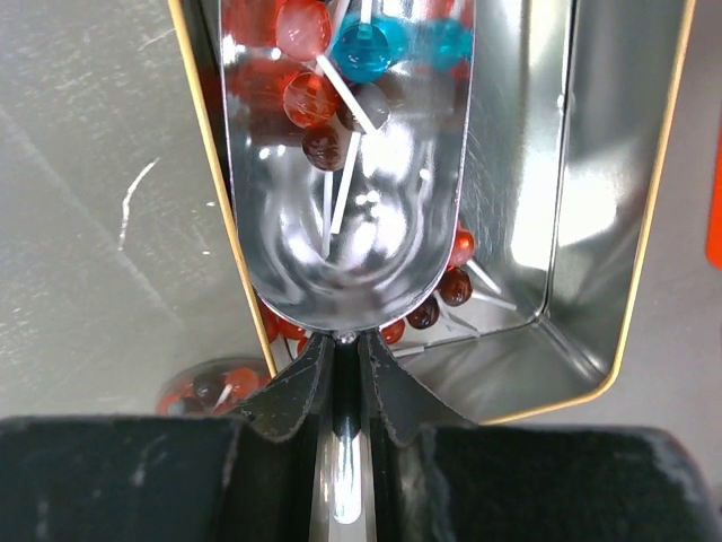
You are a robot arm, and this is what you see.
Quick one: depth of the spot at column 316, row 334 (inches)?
5.1
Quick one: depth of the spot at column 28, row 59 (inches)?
5.2
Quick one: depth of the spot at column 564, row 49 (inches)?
6.2
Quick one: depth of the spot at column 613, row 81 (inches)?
6.4
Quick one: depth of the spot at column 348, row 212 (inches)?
5.1
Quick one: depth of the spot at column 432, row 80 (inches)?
4.9
